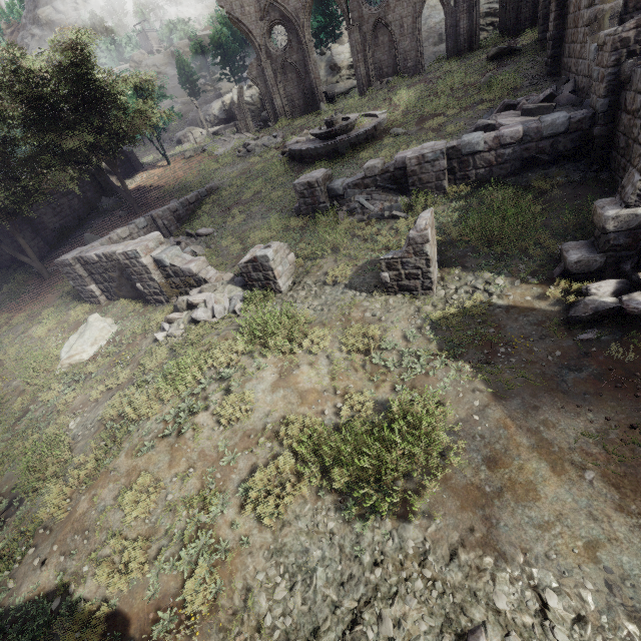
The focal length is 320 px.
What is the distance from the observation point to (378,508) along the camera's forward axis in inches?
214

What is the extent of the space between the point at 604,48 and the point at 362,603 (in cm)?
1378

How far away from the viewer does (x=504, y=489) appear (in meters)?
5.06

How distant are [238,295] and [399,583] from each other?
327 inches

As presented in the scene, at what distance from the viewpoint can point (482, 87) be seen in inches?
667

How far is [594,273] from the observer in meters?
7.12

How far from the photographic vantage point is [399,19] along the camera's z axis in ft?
79.7

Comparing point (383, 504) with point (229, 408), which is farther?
point (229, 408)

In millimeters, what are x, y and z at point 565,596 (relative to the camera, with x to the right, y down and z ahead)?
(3080, 3471, 4031)

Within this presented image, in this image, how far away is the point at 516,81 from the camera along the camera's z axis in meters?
15.9

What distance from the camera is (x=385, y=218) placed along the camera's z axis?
1186cm

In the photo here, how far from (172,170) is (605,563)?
34673 millimetres

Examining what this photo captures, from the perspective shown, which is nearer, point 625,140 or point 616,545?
point 616,545

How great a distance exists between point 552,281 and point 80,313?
18334 millimetres

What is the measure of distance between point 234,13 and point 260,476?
114 feet

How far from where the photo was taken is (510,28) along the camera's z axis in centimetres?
2298

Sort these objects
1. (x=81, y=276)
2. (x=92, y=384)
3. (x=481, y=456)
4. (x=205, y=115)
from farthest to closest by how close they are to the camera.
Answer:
1. (x=205, y=115)
2. (x=81, y=276)
3. (x=92, y=384)
4. (x=481, y=456)

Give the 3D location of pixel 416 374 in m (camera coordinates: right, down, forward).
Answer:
(2.14, 1.20, 7.16)

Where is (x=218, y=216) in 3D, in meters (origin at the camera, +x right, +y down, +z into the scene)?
(-5.73, -5.85, 18.08)

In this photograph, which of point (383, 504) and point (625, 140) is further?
point (625, 140)

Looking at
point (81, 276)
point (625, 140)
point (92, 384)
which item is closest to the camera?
point (625, 140)

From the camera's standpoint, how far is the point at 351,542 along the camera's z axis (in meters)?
5.19

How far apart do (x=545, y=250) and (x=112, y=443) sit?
11312mm
